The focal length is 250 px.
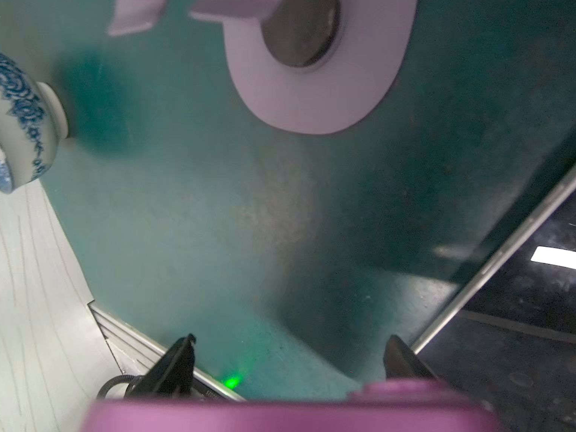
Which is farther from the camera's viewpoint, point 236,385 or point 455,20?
point 236,385

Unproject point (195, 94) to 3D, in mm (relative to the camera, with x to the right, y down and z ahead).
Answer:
(-53, -66, 143)

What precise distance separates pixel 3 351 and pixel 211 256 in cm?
42.0

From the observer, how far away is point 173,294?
0.851 feet

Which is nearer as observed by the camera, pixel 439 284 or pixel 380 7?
pixel 380 7

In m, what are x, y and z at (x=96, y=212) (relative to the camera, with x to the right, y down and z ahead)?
(-0.217, -0.005, 0.285)

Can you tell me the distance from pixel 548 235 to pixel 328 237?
8.2cm

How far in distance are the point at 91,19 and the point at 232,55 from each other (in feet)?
0.42

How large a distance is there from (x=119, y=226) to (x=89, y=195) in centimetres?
5.2

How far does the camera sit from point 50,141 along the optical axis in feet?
0.70

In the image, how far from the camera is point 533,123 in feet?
0.25

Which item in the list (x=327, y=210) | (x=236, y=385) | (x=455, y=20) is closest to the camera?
(x=455, y=20)

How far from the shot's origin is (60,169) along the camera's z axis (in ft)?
0.96

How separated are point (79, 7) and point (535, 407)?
327 mm

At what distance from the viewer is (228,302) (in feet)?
0.69

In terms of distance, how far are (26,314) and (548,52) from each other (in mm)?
595

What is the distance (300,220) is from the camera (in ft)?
0.45

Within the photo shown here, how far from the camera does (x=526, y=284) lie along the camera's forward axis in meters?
0.09

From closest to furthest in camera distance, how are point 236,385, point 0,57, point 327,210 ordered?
point 327,210 < point 0,57 < point 236,385

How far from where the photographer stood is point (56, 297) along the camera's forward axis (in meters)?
0.41

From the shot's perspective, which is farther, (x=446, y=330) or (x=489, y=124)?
(x=446, y=330)

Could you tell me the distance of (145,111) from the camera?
17.1 centimetres

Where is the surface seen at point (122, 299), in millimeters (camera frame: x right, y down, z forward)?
(-228, 106, 351)
